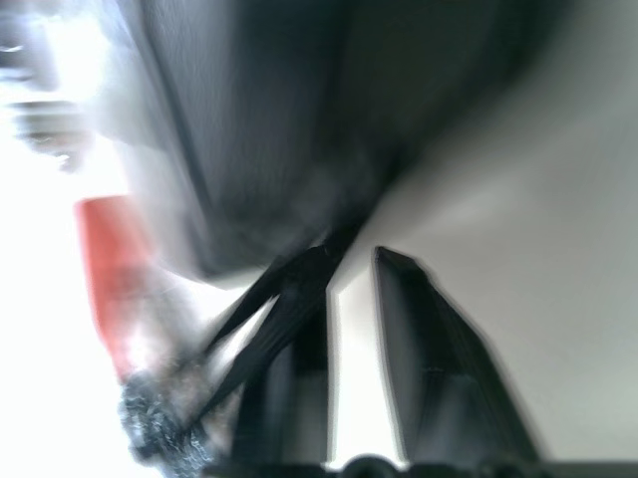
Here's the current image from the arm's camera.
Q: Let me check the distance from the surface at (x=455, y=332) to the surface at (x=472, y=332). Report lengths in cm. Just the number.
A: 0.3
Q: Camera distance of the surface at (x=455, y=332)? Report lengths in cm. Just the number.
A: 7.0
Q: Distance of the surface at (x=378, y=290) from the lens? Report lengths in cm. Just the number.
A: 8.4
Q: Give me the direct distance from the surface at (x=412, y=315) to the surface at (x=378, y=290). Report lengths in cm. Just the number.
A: 1.3
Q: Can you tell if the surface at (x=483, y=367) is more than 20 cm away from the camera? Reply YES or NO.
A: NO
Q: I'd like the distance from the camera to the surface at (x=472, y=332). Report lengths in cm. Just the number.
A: 6.9
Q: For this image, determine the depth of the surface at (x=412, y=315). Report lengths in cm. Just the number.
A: 7.3
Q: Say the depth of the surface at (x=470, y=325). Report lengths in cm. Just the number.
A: 7.1
